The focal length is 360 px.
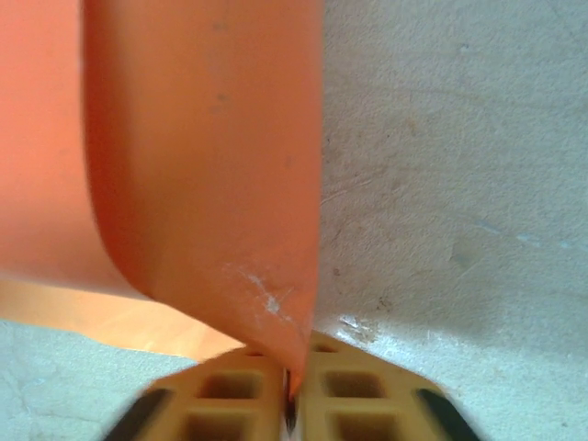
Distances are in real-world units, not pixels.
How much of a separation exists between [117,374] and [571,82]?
176 millimetres

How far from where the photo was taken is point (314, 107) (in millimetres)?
93

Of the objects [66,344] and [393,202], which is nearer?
[393,202]

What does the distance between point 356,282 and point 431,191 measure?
0.033m

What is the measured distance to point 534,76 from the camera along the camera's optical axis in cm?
8.1

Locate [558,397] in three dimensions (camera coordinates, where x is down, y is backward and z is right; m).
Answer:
(0.047, -0.095, 0.071)

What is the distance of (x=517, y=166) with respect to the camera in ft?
0.283

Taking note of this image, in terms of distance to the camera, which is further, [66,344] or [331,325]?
[66,344]

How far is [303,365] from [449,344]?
0.051 meters

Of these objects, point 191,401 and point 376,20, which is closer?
point 191,401

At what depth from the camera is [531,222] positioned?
0.088 m

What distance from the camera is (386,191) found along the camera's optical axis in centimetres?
9.7

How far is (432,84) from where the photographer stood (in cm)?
8.8

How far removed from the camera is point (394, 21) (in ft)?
0.286

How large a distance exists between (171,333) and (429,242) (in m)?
0.094

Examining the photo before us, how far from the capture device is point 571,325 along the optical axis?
0.296 feet

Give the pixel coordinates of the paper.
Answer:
[202,156]

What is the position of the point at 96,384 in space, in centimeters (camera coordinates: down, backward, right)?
(7.0, -15.2, -8.3)
